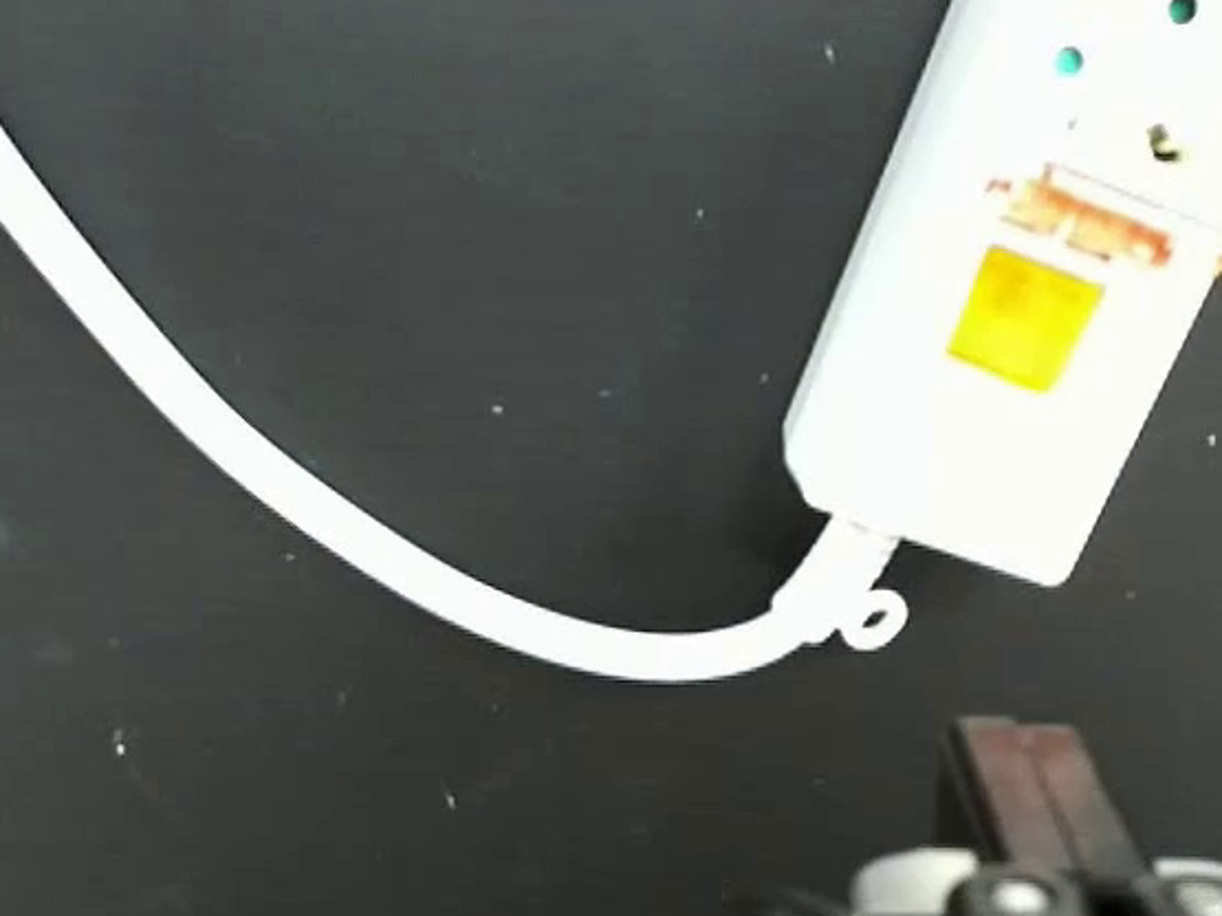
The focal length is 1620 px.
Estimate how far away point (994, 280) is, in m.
0.256
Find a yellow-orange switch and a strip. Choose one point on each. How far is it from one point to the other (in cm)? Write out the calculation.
Yellow-orange switch: pixel (1027, 313), depth ≈ 25.8 cm
Strip: pixel (945, 366), depth ≈ 26.1 cm
Difference in the image plane ≈ 1.5 cm
Depth difference = 26.1 − 25.8 = 0.3 cm
Straight-line distance = √(difference in the image plane² + depth difference²) = √(1.5² + 0.3²) = 1.5 cm
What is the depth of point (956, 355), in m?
0.260
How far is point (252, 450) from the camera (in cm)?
29.3
